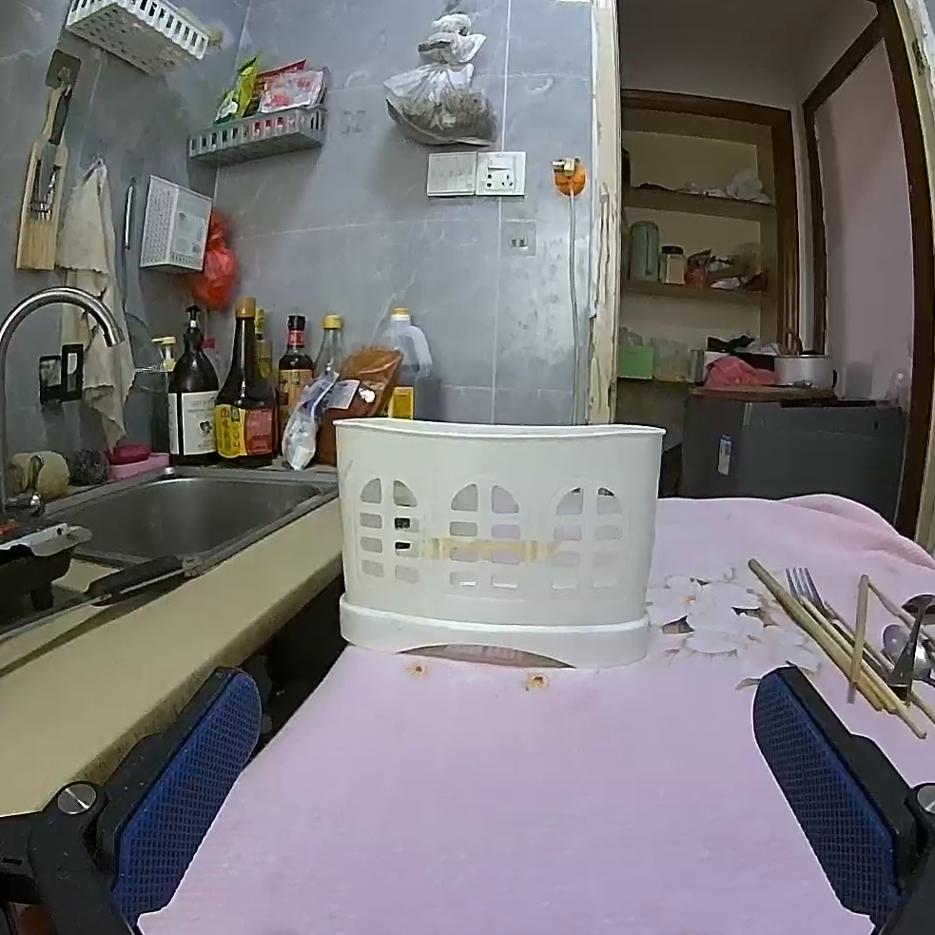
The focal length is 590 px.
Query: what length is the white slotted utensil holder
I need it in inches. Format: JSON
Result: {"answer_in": 7.0}
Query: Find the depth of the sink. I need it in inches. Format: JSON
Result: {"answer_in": 31.2}
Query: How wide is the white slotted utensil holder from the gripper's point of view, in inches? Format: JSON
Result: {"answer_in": 4.6}
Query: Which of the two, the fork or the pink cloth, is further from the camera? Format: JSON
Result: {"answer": "fork"}
